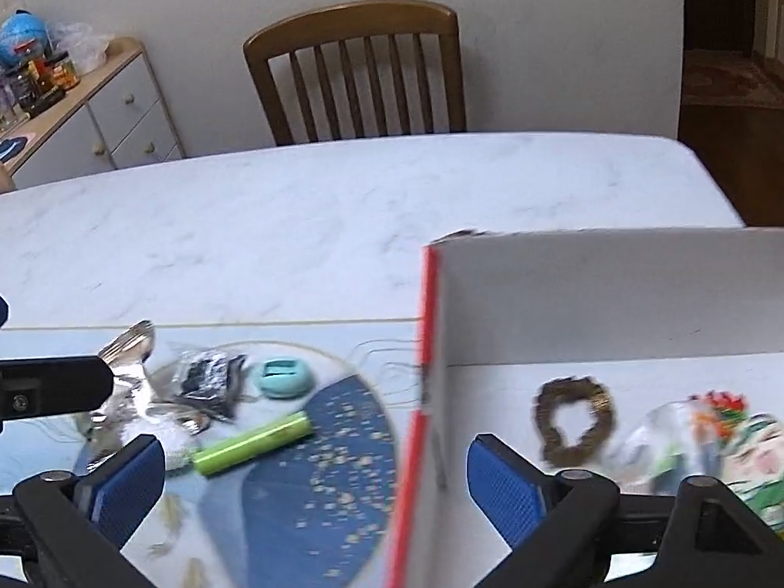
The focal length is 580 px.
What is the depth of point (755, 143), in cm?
168.3
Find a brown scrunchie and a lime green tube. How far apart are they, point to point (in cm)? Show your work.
Brown scrunchie: pixel (560, 391), depth ≈ 34.2 cm
Lime green tube: pixel (217, 457), depth ≈ 36.5 cm
Offset in the image plane ≈ 22.4 cm
Depth offset = 36.5 - 34.2 = 2.3 cm
Straight-line distance = sqrt(offset in the image plane^2 + depth offset^2) = sqrt(22.4^2 + 2.3^2) = 22.5 cm
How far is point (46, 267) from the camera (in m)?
0.633
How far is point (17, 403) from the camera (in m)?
0.153
